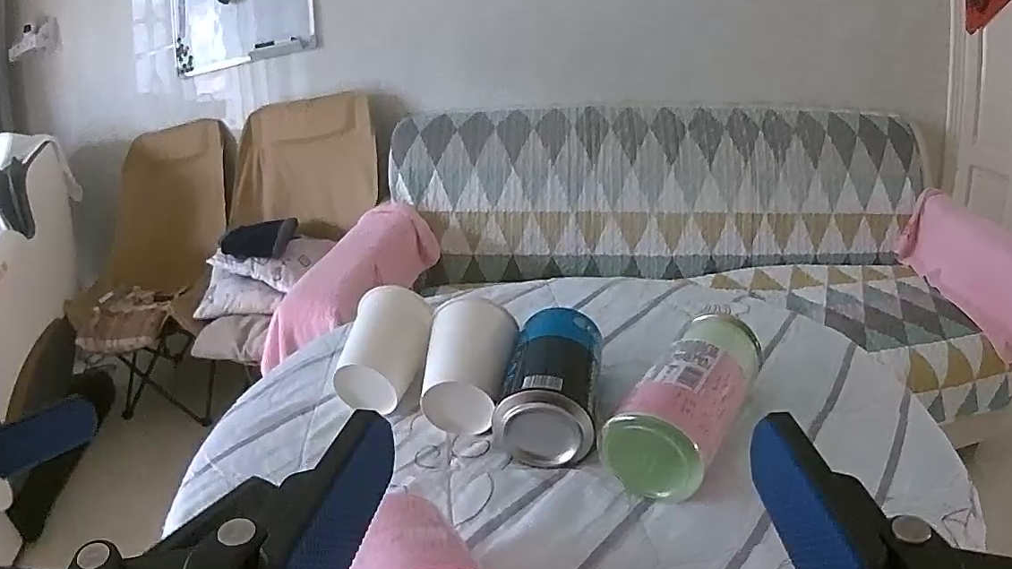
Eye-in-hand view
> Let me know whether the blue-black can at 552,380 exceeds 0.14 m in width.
No.
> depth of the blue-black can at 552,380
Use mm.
329
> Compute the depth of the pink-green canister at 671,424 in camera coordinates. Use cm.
28.2
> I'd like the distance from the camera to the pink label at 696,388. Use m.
0.307
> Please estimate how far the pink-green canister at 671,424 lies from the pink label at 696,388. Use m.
0.034
